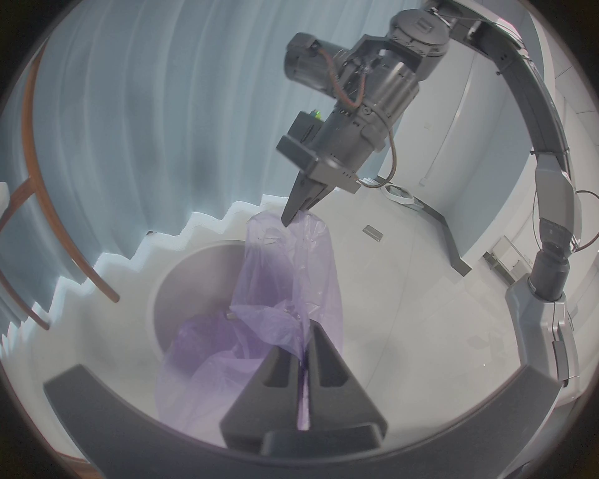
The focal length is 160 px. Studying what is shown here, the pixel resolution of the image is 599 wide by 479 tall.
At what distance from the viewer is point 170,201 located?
41.9 centimetres

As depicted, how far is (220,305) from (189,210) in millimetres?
409

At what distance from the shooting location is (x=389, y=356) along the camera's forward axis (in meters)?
0.383

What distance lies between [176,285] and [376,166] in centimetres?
208.1

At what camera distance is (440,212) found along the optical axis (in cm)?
160.5

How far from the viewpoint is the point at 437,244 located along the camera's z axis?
1073 mm

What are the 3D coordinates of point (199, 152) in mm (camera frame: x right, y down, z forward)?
(-327, -289, 440)

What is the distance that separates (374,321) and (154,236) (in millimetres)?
859

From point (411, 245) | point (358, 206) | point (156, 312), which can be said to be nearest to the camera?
point (156, 312)

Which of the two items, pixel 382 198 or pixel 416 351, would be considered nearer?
pixel 416 351

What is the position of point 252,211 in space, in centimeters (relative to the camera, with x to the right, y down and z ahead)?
(-22.8, -14.3, 76.8)

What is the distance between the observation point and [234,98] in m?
0.364

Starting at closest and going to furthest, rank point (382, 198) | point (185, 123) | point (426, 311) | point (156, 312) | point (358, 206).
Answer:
1. point (156, 312)
2. point (185, 123)
3. point (426, 311)
4. point (358, 206)
5. point (382, 198)

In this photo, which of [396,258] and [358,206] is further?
[358,206]

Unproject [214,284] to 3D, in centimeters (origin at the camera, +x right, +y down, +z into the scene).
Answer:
(-17.3, 9.1, 30.3)

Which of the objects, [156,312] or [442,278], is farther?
[442,278]

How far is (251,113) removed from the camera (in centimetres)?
49.0

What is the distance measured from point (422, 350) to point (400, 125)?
84.15 inches

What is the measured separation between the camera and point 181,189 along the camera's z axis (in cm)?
45.3

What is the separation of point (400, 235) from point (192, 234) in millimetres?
1181

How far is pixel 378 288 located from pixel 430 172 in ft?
5.985

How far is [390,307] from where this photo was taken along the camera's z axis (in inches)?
20.91

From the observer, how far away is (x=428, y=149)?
139.1cm
